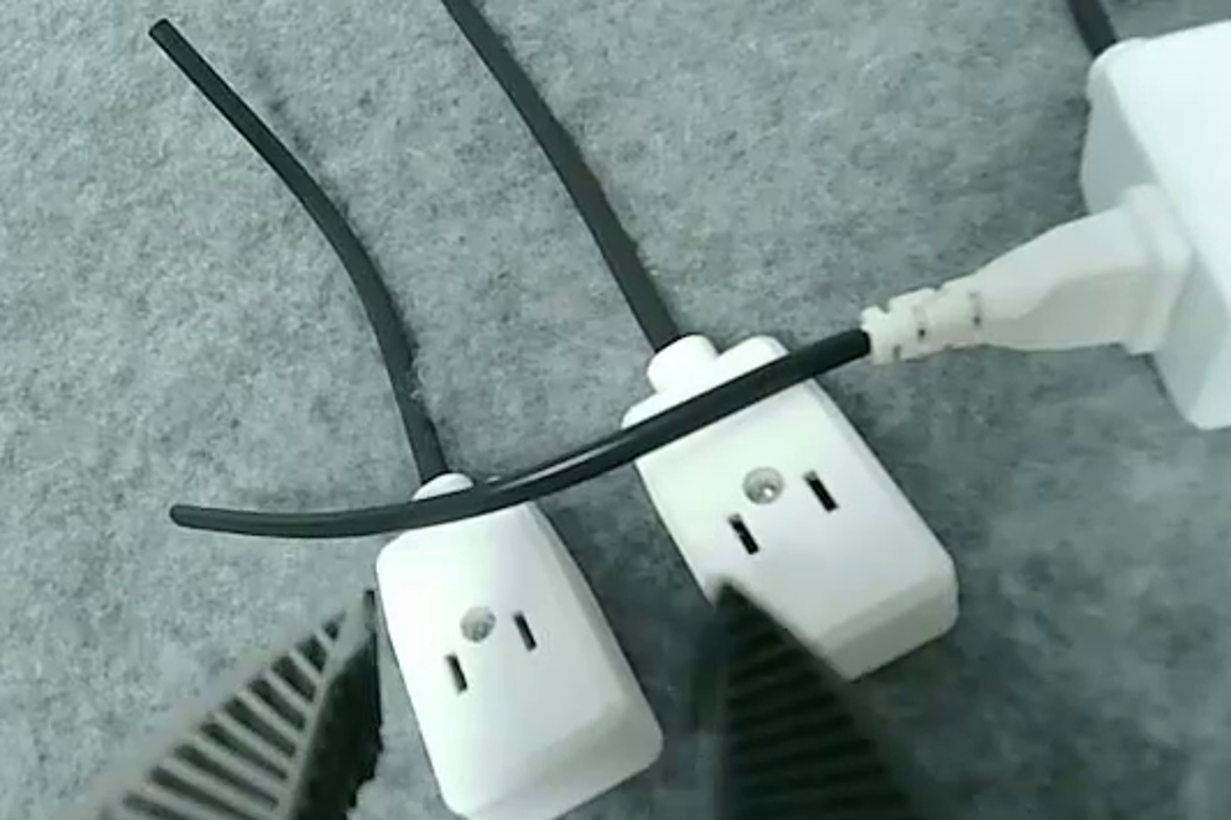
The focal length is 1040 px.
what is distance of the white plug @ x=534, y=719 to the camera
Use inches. Roughly 5.7 inches from the viewpoint.
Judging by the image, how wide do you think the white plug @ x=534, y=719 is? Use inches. It measures about 1.2 inches.
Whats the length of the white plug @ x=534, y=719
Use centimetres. Approximately 4.8 centimetres.
